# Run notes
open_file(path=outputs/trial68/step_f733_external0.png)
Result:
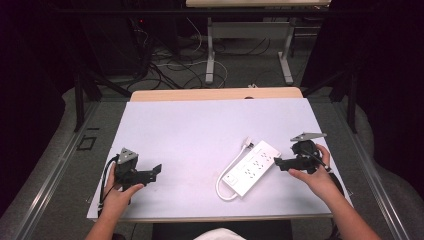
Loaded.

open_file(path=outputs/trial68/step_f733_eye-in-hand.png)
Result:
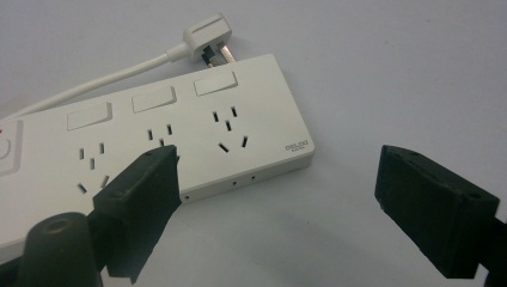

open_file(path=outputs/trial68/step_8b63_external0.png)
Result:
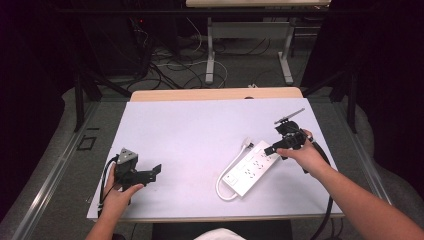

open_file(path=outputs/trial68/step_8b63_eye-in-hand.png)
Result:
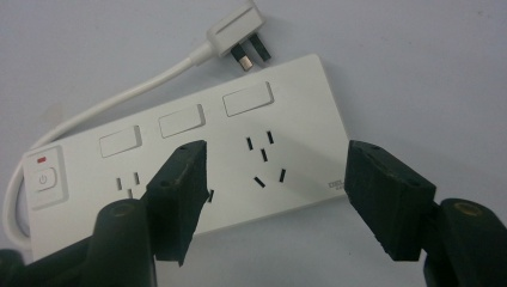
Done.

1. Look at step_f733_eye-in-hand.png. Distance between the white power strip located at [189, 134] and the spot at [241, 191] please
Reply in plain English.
I get 5.1 cm.
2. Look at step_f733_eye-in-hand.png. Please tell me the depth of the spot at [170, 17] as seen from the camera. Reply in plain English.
I'd say 24.5 cm.
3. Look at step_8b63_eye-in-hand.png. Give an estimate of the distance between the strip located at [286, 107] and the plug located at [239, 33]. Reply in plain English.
They're about 5.4 cm apart.
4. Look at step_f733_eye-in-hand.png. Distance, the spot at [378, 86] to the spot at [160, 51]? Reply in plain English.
Just about 18.6 cm.
